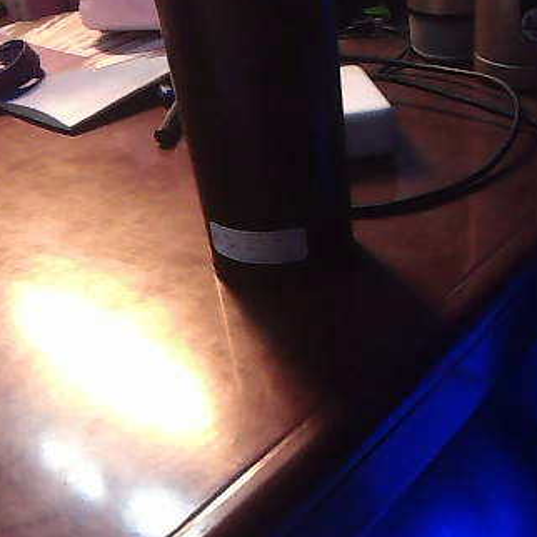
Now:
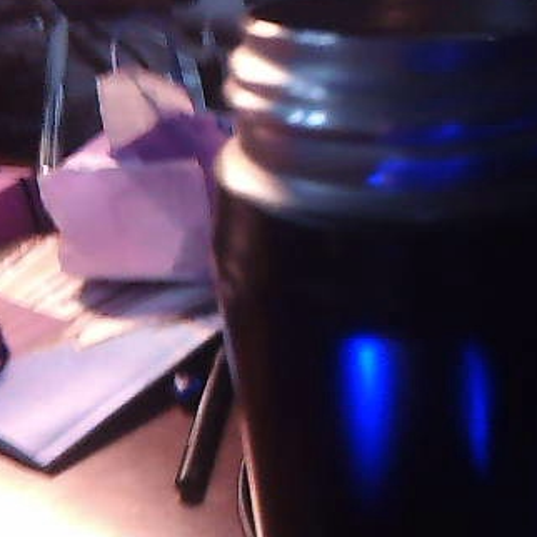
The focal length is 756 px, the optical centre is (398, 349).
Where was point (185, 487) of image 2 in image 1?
[162, 136]
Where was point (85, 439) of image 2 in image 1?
[97, 115]
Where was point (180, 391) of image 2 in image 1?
[163, 92]
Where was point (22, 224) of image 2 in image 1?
out of view
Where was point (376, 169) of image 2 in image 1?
out of view
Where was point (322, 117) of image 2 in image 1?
out of view
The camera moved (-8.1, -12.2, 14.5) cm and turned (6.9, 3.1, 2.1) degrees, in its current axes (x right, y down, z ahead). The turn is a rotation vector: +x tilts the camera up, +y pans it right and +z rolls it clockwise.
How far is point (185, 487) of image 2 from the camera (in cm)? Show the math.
Same point in image 1: (162, 136)
Lens distortion: small
Without the rotation = (162, 136) rotated by (-6.9, -3.1, -2.1) degrees = (117, 238)
Shift in y = 238 − 487 = -249 px
Pixels from centre = 238 − 349 = -111 px
Depth = (focal length × move down − pixels from centre × move ahead) ÷ shift = (756 × (-12.2) − (-111) × 14.5) ÷ (-249) = (-9223.2 − (-1609.5)) ÷ (-249) = -7613.7 ÷ (-249) = 30.6 cm
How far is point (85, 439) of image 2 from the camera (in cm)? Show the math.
Same point in image 1: (97, 115)
Lens distortion: small
Without the rotation = (97, 115) rotated by (-6.9, -3.1, -2.1) degrees = (51, 219)
Shift in y = 219 − 439 = -220 px
Pixels from centre = 219 − 349 = -130 px
Depth = (focal length × move down − pixels from centre × move ahead) ÷ shift = (756 × (-12.2) − (-130) × 14.5) ÷ (-220) = (-9223.2 − (-1885)) ÷ (-220) = -7338.2 ÷ (-220) = 33.4 cm
